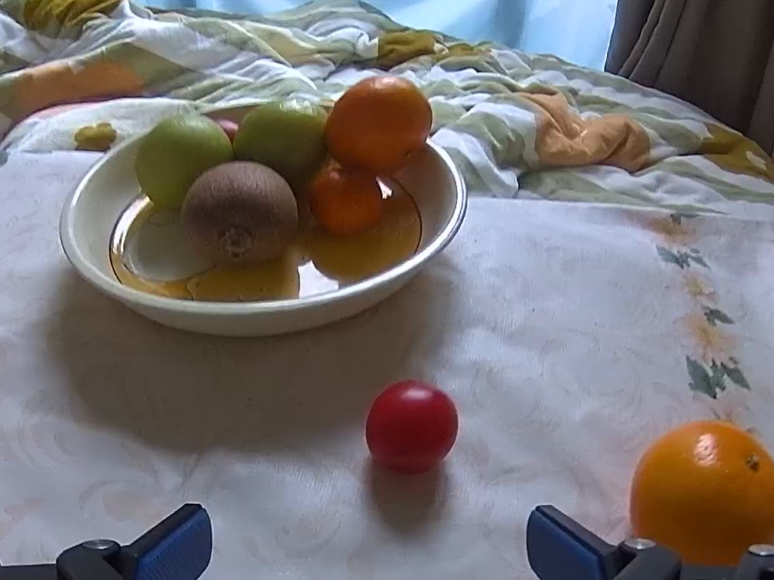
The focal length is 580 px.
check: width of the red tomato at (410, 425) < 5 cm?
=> yes
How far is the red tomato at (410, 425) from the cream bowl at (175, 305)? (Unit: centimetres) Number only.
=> 9
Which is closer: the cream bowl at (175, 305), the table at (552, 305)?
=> cream bowl
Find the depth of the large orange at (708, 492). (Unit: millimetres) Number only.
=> 149
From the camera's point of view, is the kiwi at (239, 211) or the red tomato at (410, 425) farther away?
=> kiwi
